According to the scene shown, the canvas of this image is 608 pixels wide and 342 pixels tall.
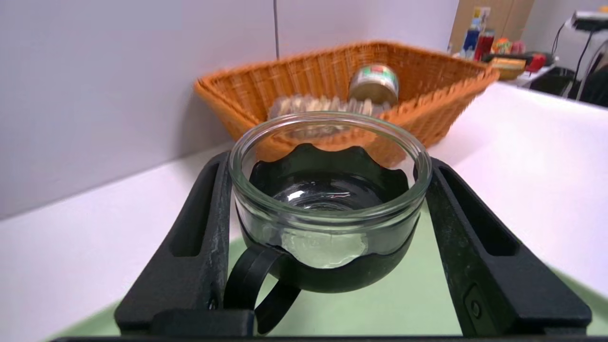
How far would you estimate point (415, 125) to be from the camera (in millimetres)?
282

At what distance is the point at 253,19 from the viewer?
341mm

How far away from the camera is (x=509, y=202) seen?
292mm

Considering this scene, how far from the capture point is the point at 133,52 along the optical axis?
0.929ft

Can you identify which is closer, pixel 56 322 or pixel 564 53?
pixel 56 322

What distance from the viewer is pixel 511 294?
0.221 ft

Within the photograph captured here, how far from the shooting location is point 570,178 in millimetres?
318

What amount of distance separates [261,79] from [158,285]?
1.069ft

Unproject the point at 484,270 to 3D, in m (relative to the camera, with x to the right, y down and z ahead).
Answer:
(0.046, 0.025, 0.076)

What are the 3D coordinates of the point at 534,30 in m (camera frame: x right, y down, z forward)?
(1.628, -0.963, 2.113)

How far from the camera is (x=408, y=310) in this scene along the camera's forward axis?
202 millimetres

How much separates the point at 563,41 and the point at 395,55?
2.02m

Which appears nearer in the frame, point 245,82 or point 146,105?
point 146,105

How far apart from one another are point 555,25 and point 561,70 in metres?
0.90

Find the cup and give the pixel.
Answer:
(327, 199)

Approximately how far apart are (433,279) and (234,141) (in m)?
0.28

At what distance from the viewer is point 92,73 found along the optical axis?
27.1cm

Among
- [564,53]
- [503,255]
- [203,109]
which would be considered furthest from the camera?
[564,53]
